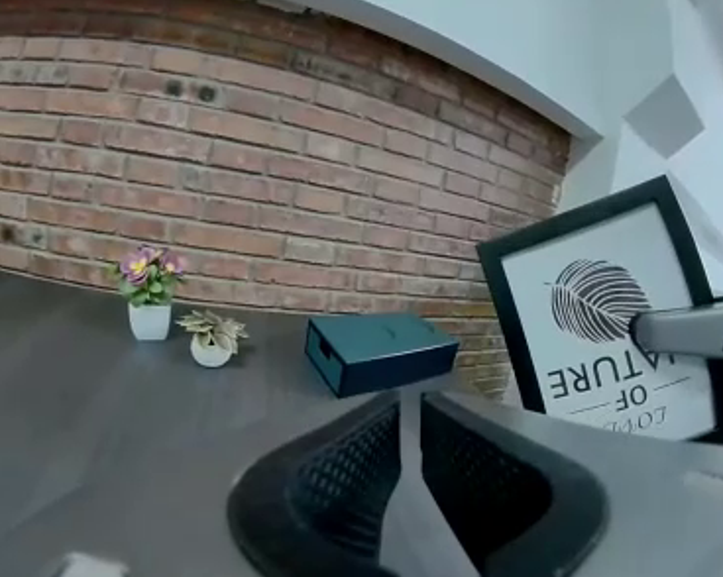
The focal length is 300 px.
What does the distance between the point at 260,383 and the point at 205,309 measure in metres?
0.28

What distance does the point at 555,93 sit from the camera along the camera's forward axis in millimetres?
566

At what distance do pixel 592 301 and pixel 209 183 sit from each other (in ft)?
2.14

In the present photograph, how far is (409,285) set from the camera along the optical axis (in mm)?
769

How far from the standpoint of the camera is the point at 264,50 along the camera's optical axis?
19.50 inches

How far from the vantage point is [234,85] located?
0.51 metres

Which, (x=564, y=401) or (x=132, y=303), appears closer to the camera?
(x=564, y=401)

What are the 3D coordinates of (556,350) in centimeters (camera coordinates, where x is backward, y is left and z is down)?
(-17.9, -13.4, 4.7)

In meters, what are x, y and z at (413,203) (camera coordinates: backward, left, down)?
(-0.698, -0.126, -0.210)

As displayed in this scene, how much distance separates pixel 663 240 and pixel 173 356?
0.59 meters

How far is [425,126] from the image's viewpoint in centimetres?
64.1

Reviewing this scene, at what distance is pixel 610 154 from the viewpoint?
0.65m

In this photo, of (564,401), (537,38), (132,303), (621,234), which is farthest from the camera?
(537,38)

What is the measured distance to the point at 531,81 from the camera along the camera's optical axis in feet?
1.76

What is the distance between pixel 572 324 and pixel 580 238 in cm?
6.1

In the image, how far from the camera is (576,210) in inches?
6.58

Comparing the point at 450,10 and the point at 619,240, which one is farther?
the point at 450,10

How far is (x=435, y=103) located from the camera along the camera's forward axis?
2.057ft

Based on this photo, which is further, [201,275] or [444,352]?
[201,275]

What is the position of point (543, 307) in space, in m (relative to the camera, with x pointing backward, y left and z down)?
(-0.184, -0.125, 0.016)

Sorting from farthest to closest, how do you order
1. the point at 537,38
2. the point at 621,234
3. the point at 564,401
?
the point at 537,38 > the point at 564,401 > the point at 621,234

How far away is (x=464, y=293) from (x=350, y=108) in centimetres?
58.5

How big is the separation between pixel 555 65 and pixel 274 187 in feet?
2.55
